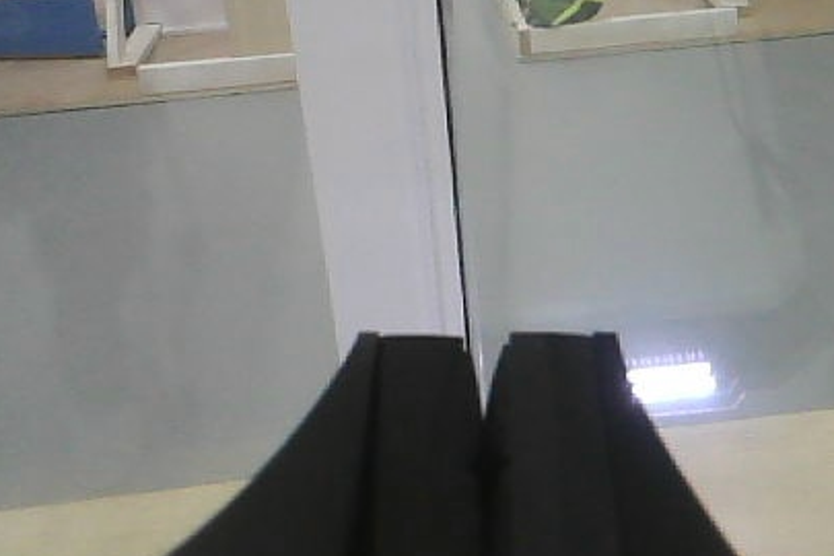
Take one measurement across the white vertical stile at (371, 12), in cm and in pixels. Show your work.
Real size ~ 7.7 cm
Edge pixels: (291, 25), (433, 3)
Size in the image = sqrt((433 - 291)**2 + (25 - 3)**2) = 144 px
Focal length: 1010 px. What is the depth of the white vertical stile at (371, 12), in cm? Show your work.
Depth = focal length * real size / size in the image = 1010 * 7.7 / 144 = 54.0 cm
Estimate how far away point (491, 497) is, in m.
0.09
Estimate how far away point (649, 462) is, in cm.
9.4
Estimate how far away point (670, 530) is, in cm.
8.3
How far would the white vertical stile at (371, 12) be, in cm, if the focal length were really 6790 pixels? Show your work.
Depth = focal length * real size / size in the image = 6790 * 7.7 / 144 = 363.1 cm
